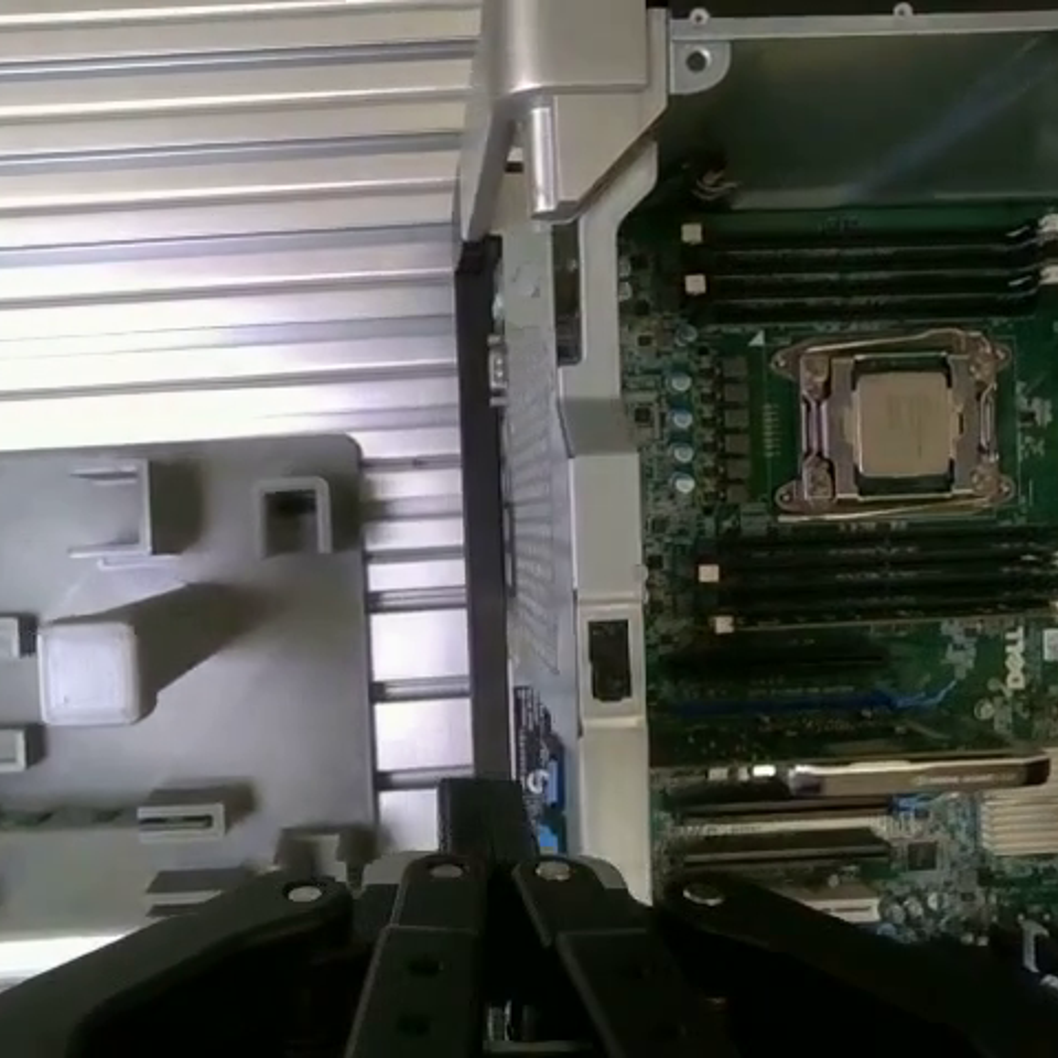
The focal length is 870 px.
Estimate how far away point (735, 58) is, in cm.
22.1
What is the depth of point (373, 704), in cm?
38.0
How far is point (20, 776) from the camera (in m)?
0.370
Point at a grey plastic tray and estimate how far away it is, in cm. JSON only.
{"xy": [120, 717], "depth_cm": 23.3}
